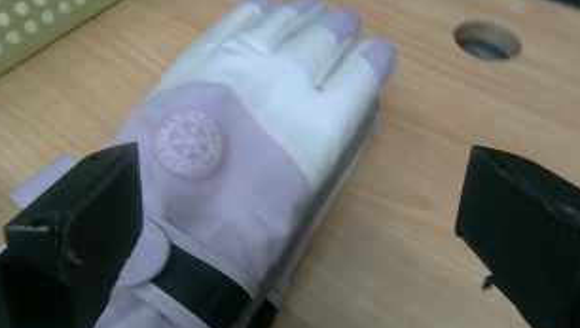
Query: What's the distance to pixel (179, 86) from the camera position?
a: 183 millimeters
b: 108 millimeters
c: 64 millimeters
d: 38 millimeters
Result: a: 183 millimeters
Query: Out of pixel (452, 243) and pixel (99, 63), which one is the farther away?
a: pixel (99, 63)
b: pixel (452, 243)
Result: a: pixel (99, 63)
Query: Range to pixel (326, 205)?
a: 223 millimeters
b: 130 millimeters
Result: a: 223 millimeters
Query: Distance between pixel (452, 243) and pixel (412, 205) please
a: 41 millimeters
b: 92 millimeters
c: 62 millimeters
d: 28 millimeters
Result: d: 28 millimeters
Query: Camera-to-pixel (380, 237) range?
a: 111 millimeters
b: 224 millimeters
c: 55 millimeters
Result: b: 224 millimeters
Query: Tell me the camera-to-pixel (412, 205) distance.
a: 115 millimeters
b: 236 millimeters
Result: b: 236 millimeters
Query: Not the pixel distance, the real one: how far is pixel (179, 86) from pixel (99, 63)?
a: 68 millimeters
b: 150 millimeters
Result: b: 150 millimeters
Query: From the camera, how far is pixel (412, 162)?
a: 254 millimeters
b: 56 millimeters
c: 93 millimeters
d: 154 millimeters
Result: a: 254 millimeters
